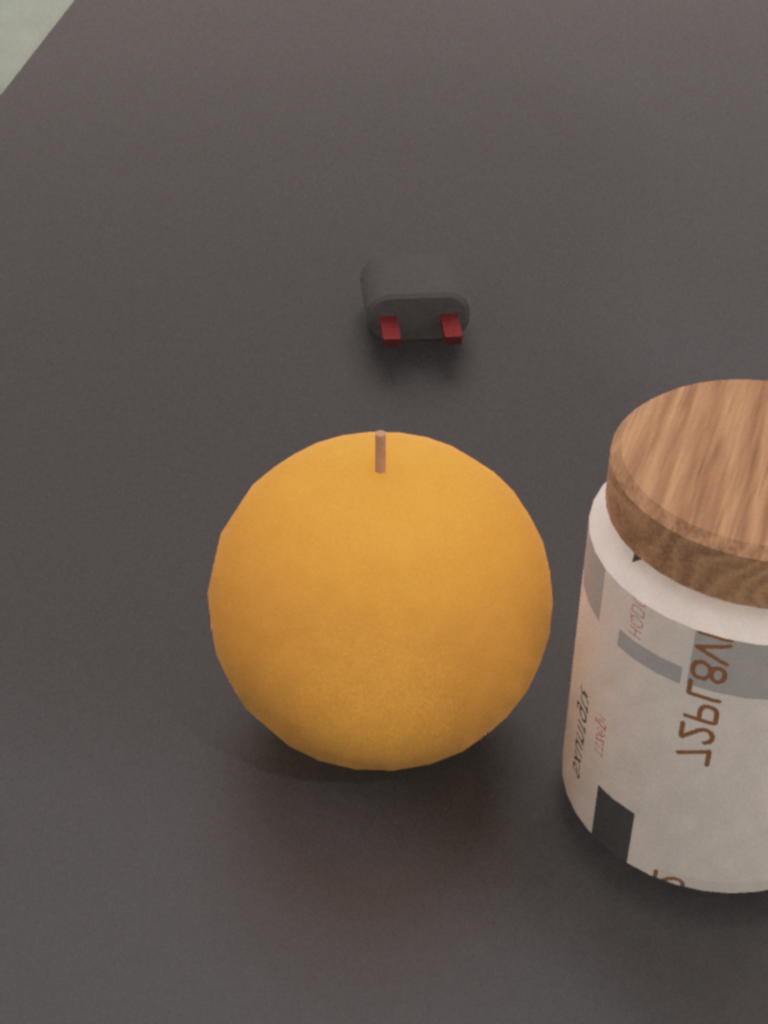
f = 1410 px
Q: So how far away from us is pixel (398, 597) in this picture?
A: around 304 mm
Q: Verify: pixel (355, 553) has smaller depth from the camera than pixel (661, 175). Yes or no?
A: yes
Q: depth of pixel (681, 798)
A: around 301 mm
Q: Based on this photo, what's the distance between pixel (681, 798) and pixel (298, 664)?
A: around 87 mm
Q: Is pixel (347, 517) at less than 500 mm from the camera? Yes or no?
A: yes
